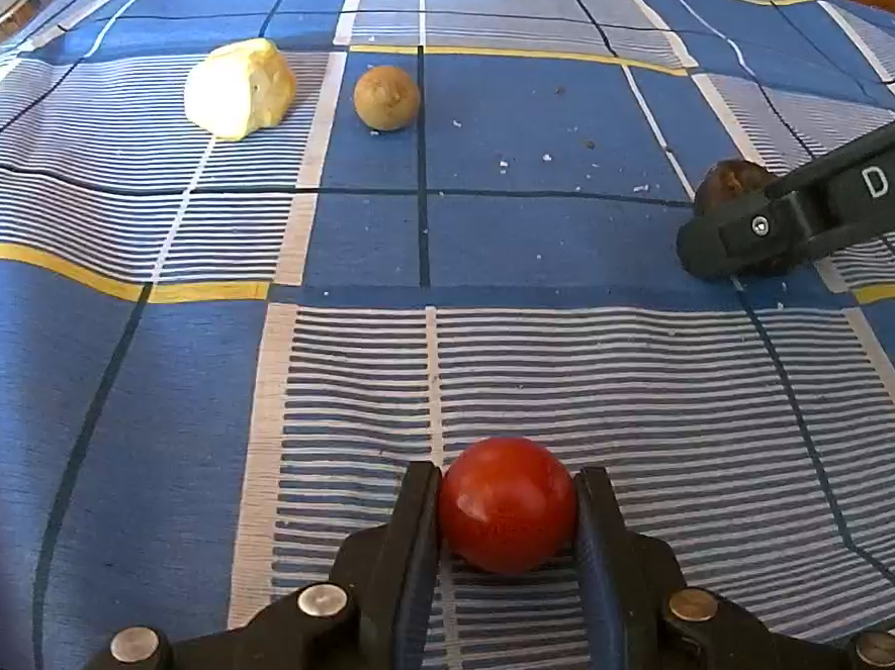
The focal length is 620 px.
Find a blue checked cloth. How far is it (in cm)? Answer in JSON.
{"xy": [556, 141], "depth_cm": 22.3}
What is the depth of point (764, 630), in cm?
7.0
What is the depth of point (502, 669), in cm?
9.9
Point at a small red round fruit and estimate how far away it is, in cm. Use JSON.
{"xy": [508, 503], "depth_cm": 10.4}
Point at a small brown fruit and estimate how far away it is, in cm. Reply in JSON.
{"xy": [386, 99], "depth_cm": 20.5}
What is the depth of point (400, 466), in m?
0.128
